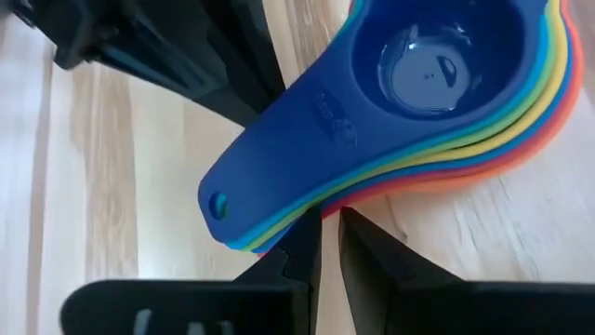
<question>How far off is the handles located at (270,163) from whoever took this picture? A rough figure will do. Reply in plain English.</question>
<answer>The handles located at (270,163) sit about 11 centimeters away.</answer>
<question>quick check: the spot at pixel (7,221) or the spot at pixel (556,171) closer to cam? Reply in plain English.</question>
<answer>The spot at pixel (556,171), it seems.</answer>
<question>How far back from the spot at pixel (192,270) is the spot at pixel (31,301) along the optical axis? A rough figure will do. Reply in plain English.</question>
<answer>Close to 3 centimeters.</answer>
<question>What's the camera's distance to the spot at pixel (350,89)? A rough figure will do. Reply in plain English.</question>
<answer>Approximately 10 centimeters.</answer>
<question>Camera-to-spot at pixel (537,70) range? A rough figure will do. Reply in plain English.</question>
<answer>Close to 8 centimeters.</answer>
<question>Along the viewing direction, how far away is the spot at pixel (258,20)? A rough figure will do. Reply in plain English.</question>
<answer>Roughly 11 centimeters from the viewpoint.</answer>
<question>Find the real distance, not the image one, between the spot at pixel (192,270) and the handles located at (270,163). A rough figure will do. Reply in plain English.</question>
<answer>My estimate is 11 centimeters.</answer>
